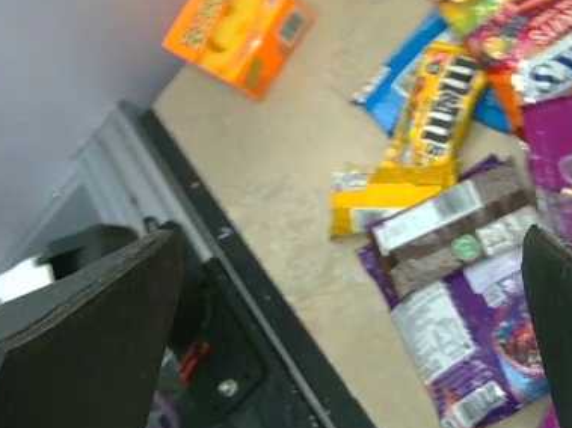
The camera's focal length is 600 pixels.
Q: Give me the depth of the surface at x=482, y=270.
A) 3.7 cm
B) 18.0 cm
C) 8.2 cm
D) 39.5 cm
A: D)
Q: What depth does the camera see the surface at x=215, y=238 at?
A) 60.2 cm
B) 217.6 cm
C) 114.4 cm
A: A)
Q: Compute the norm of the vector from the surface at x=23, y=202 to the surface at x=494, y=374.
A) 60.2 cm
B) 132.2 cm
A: A)
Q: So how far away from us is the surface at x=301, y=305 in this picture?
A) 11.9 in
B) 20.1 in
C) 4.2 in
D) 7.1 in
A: B)
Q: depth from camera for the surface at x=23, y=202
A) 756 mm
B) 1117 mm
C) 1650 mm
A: A)
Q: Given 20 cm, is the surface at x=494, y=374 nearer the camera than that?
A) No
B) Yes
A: A)
